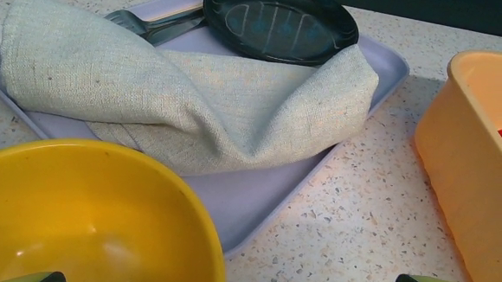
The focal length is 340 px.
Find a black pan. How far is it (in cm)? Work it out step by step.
Location: (281, 17)
Edge pixels: (203, 9), (359, 32)
Size in pixels = √((359 − 203)² + (32 − 9)²) = 158 px
True size ≈ 14.8 cm
Depth = focal length × true size ÷ size in pixels = 340 × 14.8 ÷ 158 = 31.8 cm
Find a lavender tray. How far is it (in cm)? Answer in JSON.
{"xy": [268, 200], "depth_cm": 20.1}
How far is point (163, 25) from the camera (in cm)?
30.2
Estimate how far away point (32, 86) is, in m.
0.195
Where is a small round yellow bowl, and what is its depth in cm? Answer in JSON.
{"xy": [69, 239], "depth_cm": 16.1}
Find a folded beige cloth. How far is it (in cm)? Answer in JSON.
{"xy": [173, 92], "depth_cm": 18.7}
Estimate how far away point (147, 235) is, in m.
0.158
